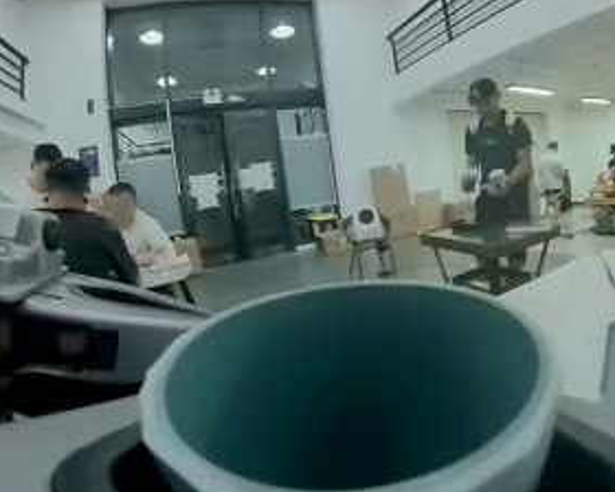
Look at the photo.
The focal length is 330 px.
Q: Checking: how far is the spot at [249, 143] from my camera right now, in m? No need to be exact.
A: Relative to the camera, the spot at [249, 143] sits at a depth of 5.36 m.
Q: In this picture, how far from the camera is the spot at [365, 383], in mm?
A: Looking through the camera, the spot at [365, 383] is about 100 mm away.
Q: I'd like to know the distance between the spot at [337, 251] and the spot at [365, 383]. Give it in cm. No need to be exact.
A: The spot at [337, 251] and the spot at [365, 383] sit about 501 cm from each other.
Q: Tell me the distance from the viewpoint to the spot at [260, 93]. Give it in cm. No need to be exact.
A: Seen from the camera, the spot at [260, 93] lies at a depth of 527 cm.
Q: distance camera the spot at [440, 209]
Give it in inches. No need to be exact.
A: The spot at [440, 209] is at a depth of 239 in.
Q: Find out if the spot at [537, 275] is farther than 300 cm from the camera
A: No.
